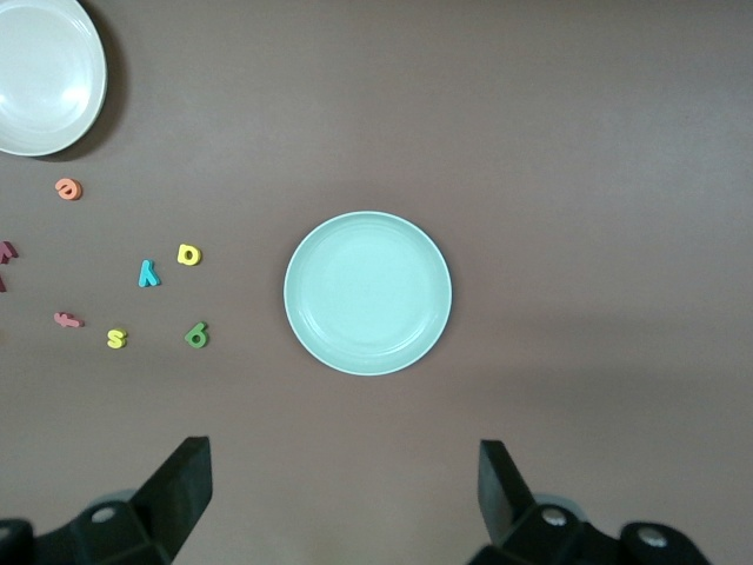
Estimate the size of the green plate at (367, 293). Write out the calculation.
Physical span ~ 20.0 cm
Edges: (284, 293), (452, 293)
Span in pixels = 452 - 284 = 168 px
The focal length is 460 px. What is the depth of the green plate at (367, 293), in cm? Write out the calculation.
Distance = focal length * physical span / span in pixels = 460 * 20.0 / 168 = 54.8 cm
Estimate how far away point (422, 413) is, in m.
0.589
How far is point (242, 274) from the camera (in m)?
0.569
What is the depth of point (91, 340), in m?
0.594
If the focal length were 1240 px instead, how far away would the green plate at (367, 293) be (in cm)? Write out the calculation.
Distance = focal length * physical span / span in pixels = 1240 * 20.0 / 168 = 147.6 cm
